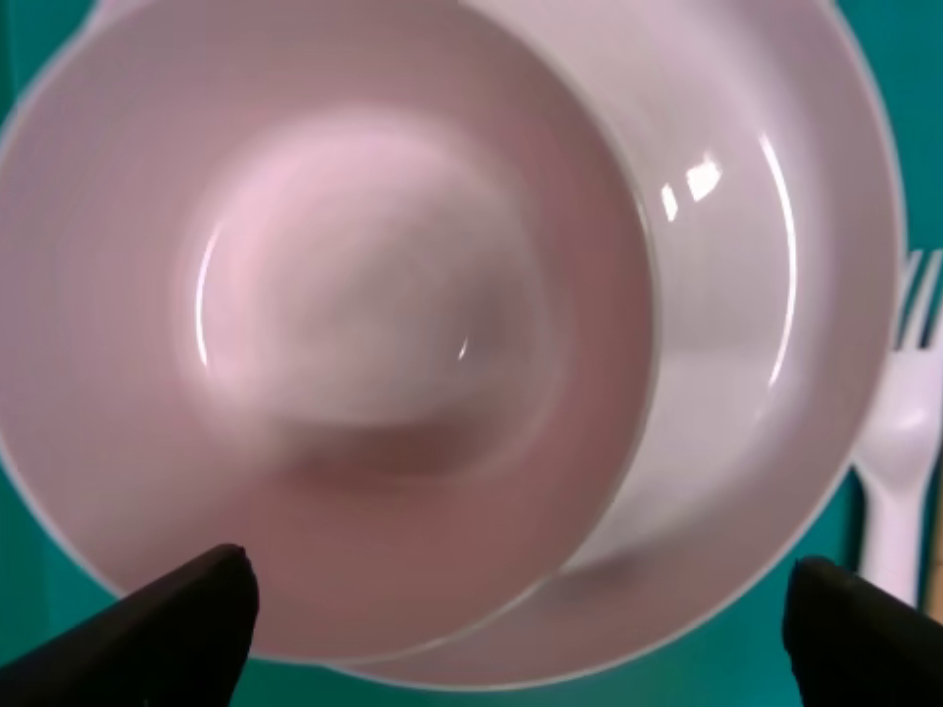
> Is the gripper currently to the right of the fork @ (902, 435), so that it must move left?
no
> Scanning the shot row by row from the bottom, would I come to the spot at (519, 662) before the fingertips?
yes
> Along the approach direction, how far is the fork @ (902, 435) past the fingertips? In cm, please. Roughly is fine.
5 centimeters
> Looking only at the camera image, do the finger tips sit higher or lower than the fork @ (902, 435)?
lower
